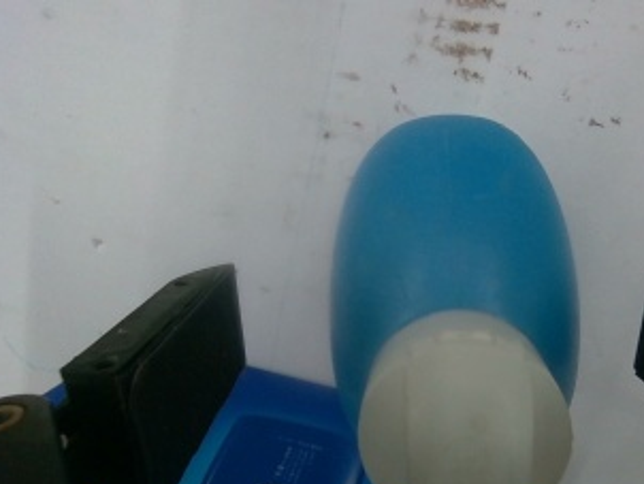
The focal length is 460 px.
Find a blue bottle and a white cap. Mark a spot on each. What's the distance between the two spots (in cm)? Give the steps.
Blue bottle: at (457, 295), depth: about 8.1 cm
White cap: at (463, 421), depth: about 6.4 cm
Difference in the image plane: about 1.6 cm
Depth difference = 8.1 - 6.4 = 1.7 cm
Distance = sqrt(difference in the image plane^2 + depth difference^2) = sqrt(1.6^2 + 1.7^2) = 2.3 cm
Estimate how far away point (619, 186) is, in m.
0.242
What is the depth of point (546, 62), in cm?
23.0
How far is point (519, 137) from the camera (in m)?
0.239
